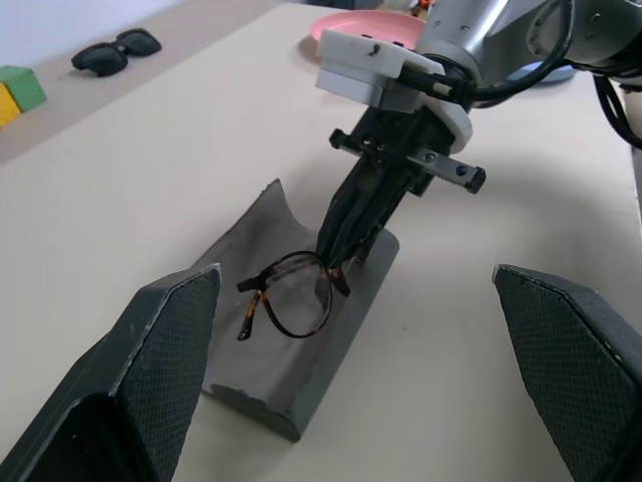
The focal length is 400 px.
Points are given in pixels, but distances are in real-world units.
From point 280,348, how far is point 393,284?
92 mm

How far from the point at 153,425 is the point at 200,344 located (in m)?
0.023

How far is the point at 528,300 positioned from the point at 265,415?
16.4 cm

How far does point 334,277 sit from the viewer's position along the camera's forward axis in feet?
0.809

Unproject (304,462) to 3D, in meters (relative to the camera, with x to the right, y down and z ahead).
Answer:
(-0.008, 0.112, 0.202)

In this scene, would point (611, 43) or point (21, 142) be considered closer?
point (611, 43)

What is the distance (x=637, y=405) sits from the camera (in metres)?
0.057

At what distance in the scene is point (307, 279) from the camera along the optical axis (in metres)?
0.281

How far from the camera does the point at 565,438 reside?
73 millimetres

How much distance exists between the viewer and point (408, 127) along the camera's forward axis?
0.740ft

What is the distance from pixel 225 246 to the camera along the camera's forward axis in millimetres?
270

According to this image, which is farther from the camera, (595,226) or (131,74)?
(131,74)

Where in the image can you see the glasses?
(292, 298)

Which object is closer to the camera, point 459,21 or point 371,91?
point 371,91

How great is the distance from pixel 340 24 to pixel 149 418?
70.3 cm

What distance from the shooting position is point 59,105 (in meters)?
0.488

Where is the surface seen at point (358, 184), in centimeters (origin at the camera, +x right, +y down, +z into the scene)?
(2.4, -3.7, 24.0)

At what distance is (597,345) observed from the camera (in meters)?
0.064
